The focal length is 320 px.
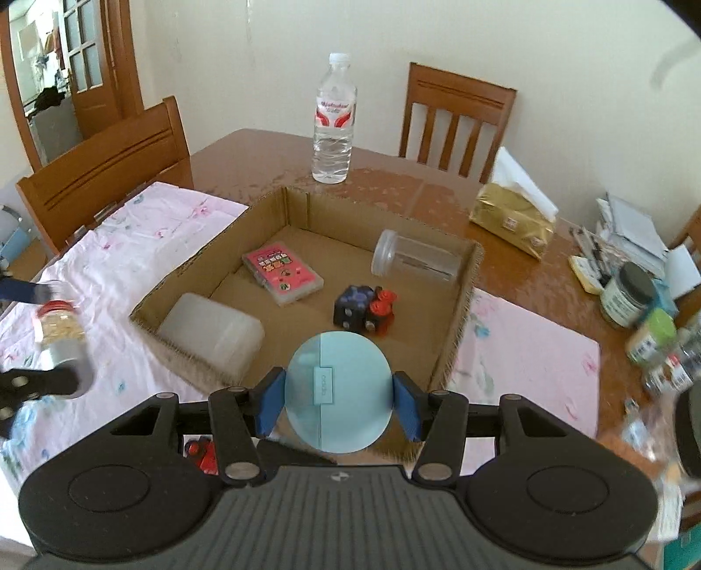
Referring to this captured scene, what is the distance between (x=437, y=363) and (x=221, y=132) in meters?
1.701

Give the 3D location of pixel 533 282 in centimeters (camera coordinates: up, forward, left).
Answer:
(2.6, 40.0, -27.2)

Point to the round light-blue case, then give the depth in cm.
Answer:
(337,390), 12.5 cm

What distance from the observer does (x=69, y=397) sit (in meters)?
0.148

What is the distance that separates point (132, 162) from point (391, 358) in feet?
2.082

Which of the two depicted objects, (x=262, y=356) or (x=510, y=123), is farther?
(x=510, y=123)

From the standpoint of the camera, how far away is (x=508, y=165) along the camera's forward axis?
15.51 inches

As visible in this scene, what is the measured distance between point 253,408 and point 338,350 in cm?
4.7

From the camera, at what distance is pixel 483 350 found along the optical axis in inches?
12.70

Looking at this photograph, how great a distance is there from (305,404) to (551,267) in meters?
0.462

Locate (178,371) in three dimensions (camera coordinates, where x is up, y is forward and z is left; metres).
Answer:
(-0.064, 0.267, 0.147)

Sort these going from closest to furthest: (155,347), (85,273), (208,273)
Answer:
(155,347) < (208,273) < (85,273)

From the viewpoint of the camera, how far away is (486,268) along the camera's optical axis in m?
0.411

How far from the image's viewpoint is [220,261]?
0.331m

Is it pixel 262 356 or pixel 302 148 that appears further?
pixel 302 148

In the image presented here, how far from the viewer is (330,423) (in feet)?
0.399

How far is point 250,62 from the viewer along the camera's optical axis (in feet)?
3.758

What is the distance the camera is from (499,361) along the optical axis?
0.315 m
